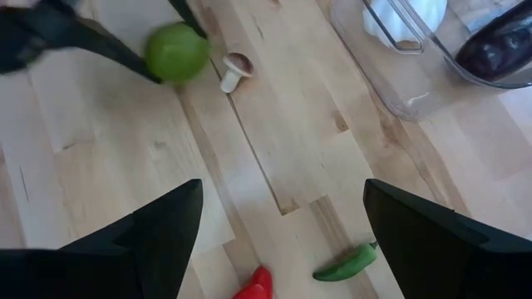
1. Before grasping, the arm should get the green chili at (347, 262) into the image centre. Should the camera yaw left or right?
right
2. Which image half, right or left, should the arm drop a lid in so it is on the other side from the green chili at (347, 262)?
left
